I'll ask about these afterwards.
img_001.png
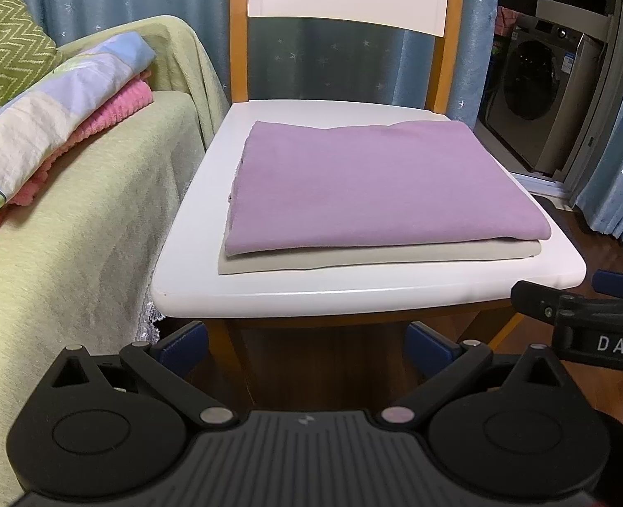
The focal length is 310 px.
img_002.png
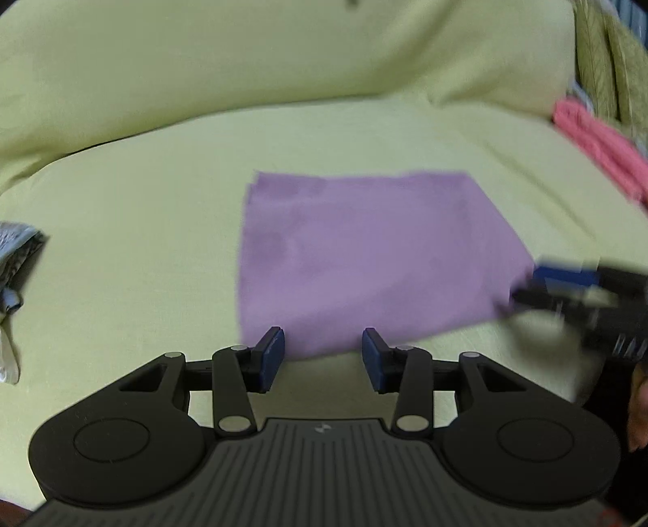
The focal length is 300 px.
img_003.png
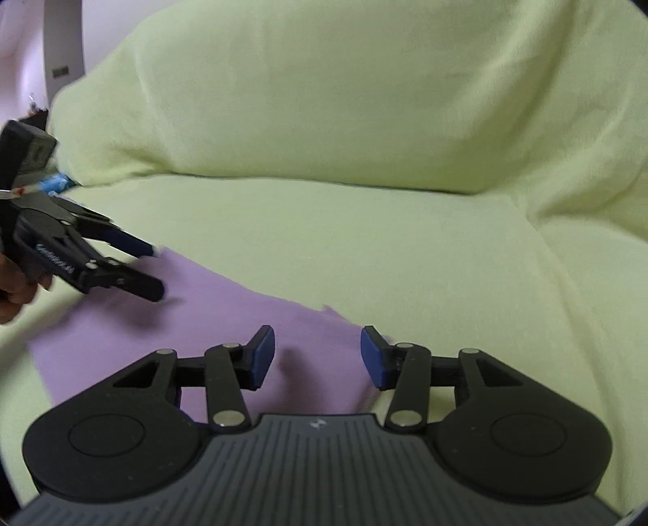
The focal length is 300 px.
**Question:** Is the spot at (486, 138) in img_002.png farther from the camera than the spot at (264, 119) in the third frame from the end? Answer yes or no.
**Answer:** yes

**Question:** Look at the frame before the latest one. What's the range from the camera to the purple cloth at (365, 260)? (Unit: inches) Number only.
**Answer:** 9.6

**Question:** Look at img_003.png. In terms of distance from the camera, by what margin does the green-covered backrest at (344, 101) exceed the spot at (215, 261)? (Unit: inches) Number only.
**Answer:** 4.0

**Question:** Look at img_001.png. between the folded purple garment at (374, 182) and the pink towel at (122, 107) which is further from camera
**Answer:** pink towel

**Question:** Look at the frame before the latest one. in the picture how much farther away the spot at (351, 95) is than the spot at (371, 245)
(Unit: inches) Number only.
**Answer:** 11.2

